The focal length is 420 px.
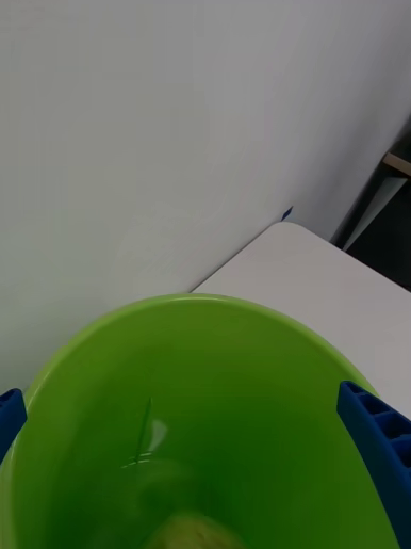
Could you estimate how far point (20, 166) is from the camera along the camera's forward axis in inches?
8.41

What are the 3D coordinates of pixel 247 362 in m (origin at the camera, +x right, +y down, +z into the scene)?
(0.025, 0.053, 0.253)

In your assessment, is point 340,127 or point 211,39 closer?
point 211,39

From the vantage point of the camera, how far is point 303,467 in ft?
0.805

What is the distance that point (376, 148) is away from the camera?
99.3 cm

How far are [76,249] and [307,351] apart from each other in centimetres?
17.0

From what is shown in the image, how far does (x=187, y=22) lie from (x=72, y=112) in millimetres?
94

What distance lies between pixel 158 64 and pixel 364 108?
21.48 inches

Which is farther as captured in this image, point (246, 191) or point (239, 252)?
point (239, 252)

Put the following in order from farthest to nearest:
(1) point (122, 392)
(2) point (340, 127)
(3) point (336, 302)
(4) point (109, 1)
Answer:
(2) point (340, 127), (3) point (336, 302), (1) point (122, 392), (4) point (109, 1)

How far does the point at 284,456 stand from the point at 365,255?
6.334 feet

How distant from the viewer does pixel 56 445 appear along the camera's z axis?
0.199 m

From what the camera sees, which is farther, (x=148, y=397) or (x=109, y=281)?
(x=109, y=281)

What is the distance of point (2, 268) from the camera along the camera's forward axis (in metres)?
0.244

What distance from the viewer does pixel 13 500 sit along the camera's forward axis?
143mm

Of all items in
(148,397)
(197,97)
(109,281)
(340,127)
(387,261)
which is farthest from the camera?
(387,261)

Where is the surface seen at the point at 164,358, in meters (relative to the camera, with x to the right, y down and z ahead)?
(-0.025, 0.051, 0.252)

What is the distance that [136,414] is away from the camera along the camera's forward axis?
0.924 ft

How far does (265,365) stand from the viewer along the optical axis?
0.248m

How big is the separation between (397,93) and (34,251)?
32.14 inches

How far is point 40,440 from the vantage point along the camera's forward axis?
17.8 centimetres

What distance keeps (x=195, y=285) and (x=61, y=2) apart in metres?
0.376

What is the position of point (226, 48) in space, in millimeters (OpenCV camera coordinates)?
(14, -160, 297)
